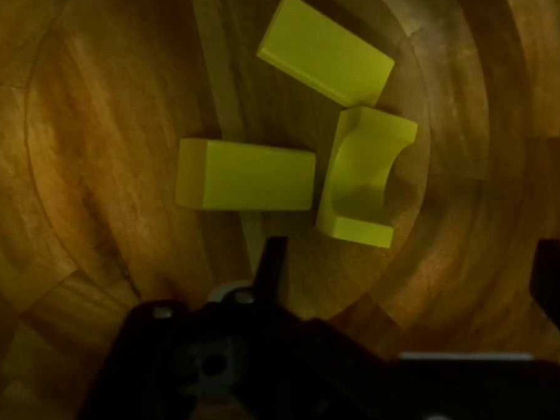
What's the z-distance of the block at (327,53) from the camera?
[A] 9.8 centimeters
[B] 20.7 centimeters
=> B
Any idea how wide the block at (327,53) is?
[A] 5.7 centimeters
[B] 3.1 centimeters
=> B
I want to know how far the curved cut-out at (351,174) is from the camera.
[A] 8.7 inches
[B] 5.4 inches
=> A
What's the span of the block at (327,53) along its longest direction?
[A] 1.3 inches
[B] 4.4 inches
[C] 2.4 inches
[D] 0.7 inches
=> C
